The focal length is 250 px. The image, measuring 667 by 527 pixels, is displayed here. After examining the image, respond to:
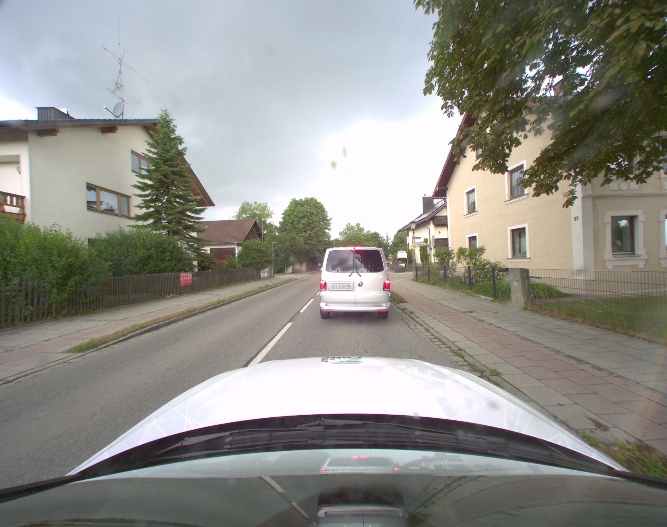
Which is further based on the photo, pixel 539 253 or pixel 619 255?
pixel 539 253

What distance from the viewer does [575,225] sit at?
8.92m

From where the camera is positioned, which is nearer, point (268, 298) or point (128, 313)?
point (128, 313)

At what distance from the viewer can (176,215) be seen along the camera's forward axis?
13018 mm

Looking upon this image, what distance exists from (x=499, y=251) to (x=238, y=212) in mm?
41099

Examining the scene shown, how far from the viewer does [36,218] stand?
32.8 feet

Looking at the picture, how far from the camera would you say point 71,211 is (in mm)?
11283

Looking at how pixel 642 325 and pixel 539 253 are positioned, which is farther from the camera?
pixel 539 253

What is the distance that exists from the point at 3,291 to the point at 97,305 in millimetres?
1874

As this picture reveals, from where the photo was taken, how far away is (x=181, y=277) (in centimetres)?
1183

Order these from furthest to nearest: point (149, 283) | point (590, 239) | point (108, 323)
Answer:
point (149, 283) > point (590, 239) > point (108, 323)

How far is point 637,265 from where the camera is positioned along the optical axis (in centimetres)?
877

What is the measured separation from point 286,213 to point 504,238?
41.3 m

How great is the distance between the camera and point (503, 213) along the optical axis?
12.5m

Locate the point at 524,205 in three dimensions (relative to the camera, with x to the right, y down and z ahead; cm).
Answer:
(835, -248, 1119)

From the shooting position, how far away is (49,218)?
34.2 ft

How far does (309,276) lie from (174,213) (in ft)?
59.9

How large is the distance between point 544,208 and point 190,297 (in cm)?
1557

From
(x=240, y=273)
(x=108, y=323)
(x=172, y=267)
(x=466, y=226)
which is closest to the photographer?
(x=108, y=323)

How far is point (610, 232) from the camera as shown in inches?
368

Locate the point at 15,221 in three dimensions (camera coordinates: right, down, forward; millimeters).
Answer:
(-11130, -1380, 8607)

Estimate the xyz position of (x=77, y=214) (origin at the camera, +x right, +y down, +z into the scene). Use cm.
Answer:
(-1207, -216, 1158)

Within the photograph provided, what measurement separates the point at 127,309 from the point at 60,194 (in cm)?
710
